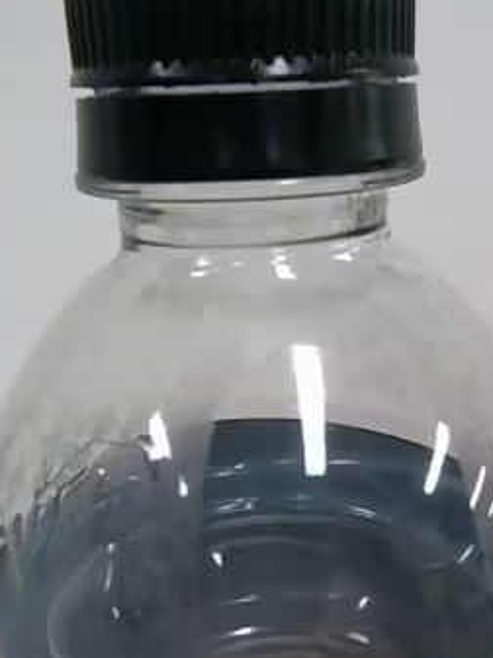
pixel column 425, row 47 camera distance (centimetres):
40.2
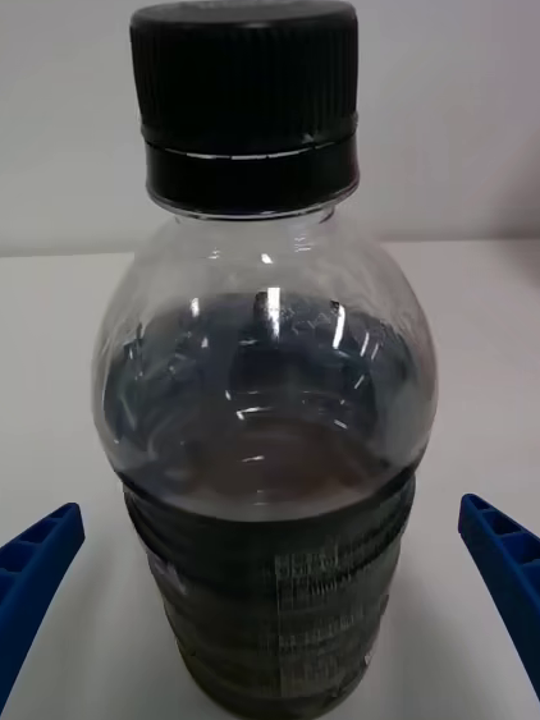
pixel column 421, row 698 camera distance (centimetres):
15.7
